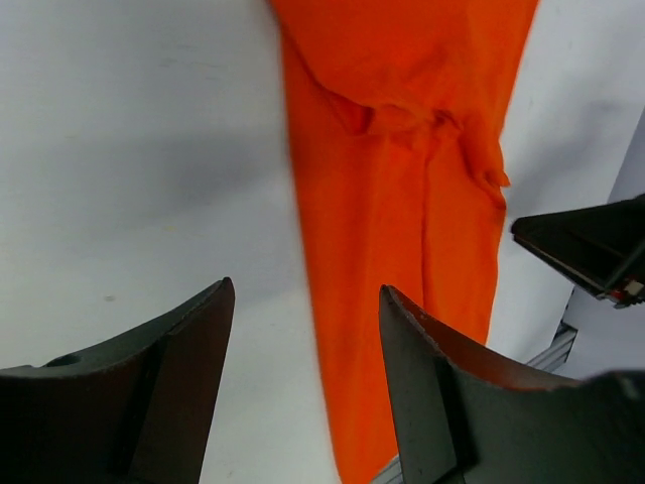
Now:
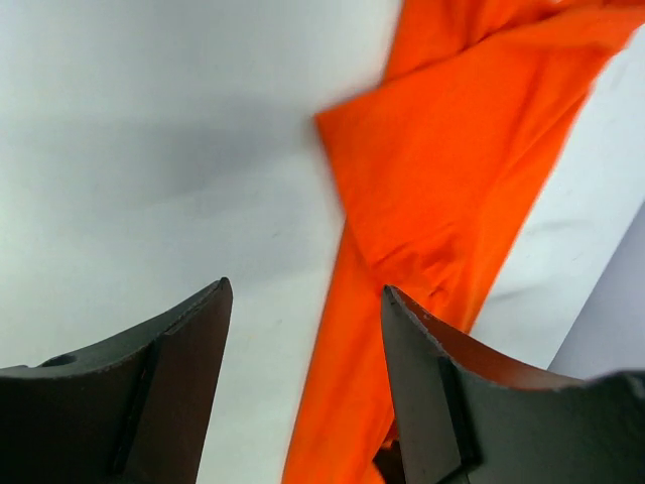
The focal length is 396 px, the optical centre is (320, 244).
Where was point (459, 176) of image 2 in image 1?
out of view
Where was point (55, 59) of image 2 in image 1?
out of view
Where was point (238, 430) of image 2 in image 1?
hidden
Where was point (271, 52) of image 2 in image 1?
out of view
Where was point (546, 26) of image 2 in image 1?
out of view
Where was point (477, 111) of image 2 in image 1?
out of view
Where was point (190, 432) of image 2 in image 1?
on the gripper
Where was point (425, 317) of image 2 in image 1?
on the gripper
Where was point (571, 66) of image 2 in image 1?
out of view
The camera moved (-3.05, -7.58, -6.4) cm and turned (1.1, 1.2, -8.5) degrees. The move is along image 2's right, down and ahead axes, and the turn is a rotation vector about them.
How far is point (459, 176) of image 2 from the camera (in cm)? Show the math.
Match in image 1: out of view, so can't triangulate
Depth by eye ≈ 27.6 cm
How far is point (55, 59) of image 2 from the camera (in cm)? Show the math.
Match in image 1: out of view, so can't triangulate
Depth by eye ≈ 13.8 cm
